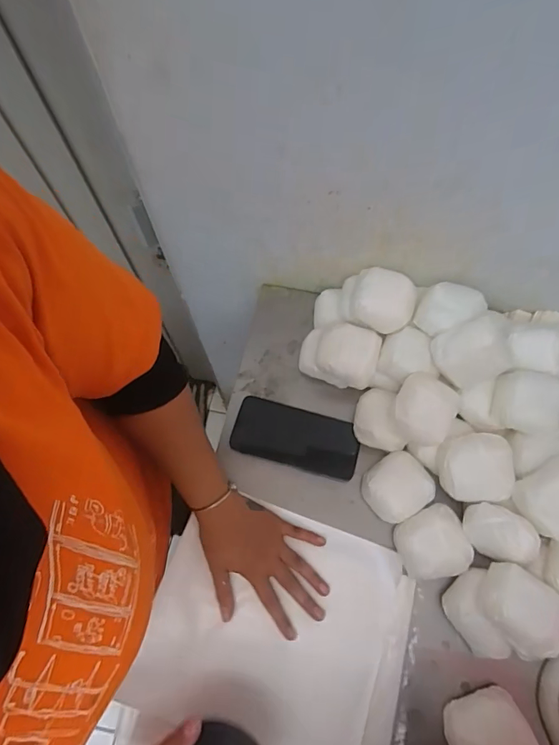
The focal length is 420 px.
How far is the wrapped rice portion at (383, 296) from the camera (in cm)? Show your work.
Edge pixels: (383, 268), (383, 334)
Physical span across the view ~ 8.7 cm
Span in pixels = 334 - 268 = 66 px
Depth = focal length * physical span / span in pixels = 420 * 8.7 / 66 = 55.4 cm
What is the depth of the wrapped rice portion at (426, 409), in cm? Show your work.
Edge pixels: (425, 374), (425, 446)
Physical span across the view ~ 9.2 cm
Span in pixels = 446 - 374 = 72 px
Depth = focal length * physical span / span in pixels = 420 * 9.2 / 72 = 53.7 cm
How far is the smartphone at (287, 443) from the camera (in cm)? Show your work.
Edge pixels: (235, 420), (358, 454)
Physical span across the view ~ 17.5 cm
Span in pixels = sqrt((358 - 235)**2 + (454 - 420)**2) = 128 px
Depth = focal length * physical span / span in pixels = 420 * 17.5 / 128 = 57.4 cm
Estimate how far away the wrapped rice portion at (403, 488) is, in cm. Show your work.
Edge pixels: (371, 509), (423, 466)
Physical span across the view ~ 8.5 cm
Span in pixels = sqrt((423 - 371)**2 + (509 - 466)**2) = 67 px
Depth = focal length * physical span / span in pixels = 420 * 8.5 / 67 = 53.3 cm
